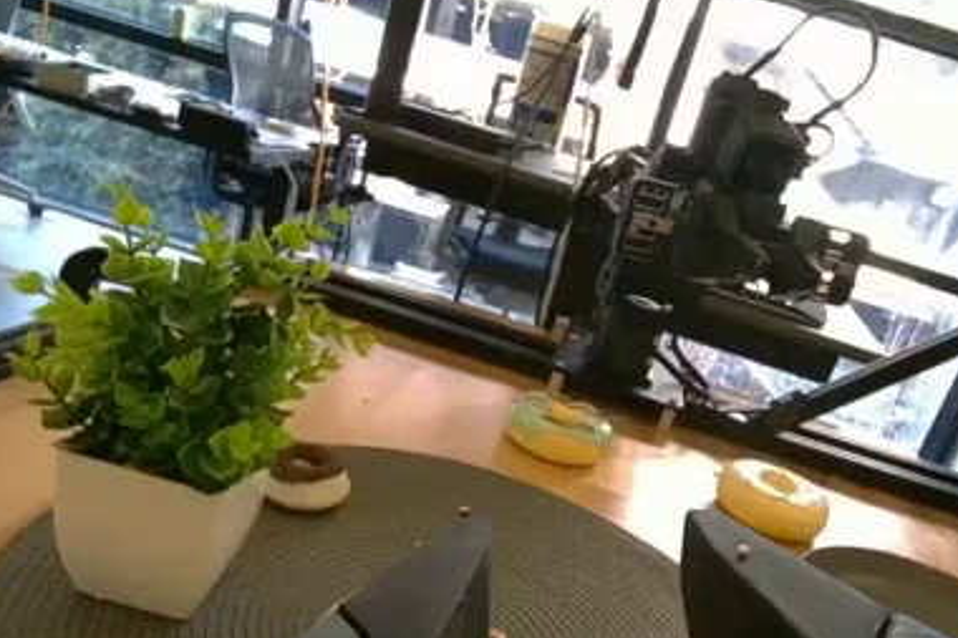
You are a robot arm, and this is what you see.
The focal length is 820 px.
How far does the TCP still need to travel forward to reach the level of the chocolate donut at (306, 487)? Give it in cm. 30.9 cm
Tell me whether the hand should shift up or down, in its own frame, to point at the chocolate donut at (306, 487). Down
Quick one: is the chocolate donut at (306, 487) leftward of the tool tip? Yes
